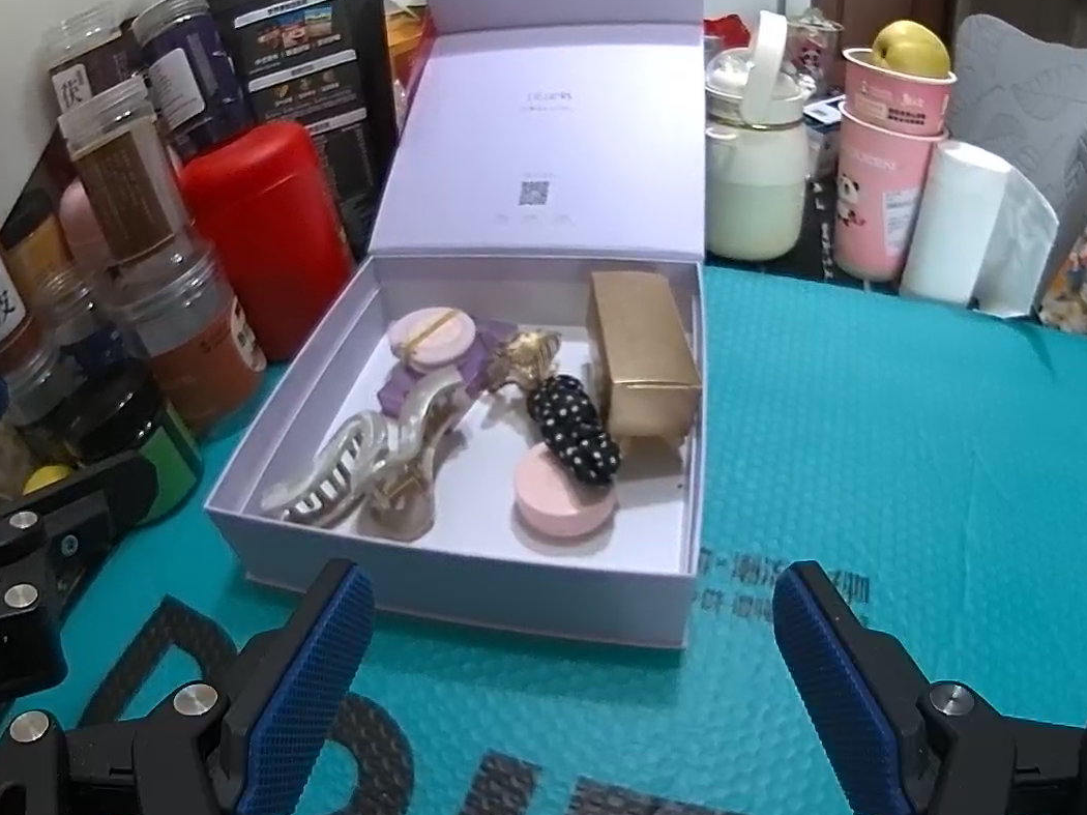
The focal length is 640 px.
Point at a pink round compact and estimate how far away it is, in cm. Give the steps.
Pixel: (555, 501)
Edge pixels: (516, 472), (600, 526)
Size in the image = √((600 - 516)² + (526 - 472)²) = 100 px
Physical size ≈ 4.9 cm
Distance from the camera = focal length × physical size / size in the image = 640 × 4.9 / 100 = 31.4 cm
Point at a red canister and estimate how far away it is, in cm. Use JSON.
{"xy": [256, 193], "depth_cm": 34.9}
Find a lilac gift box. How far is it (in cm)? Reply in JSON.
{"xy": [549, 161], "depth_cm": 41.3}
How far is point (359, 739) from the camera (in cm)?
23.2
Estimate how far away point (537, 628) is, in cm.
26.5
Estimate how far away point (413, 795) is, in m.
0.214
